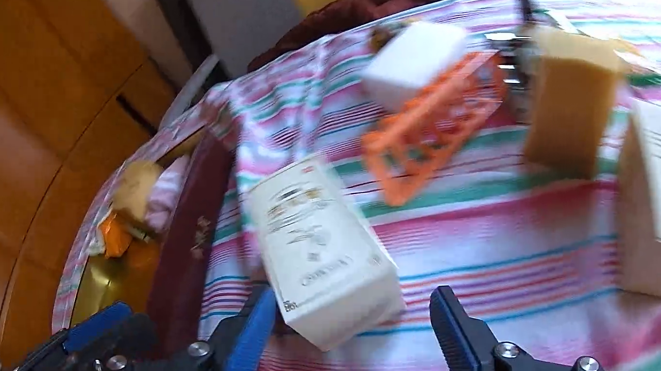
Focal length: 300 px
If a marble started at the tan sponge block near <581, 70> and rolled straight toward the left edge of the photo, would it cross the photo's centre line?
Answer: yes
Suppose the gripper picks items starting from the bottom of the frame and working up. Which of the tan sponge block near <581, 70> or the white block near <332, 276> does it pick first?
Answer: the white block
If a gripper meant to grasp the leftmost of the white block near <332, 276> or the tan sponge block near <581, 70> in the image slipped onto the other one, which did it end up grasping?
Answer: the tan sponge block
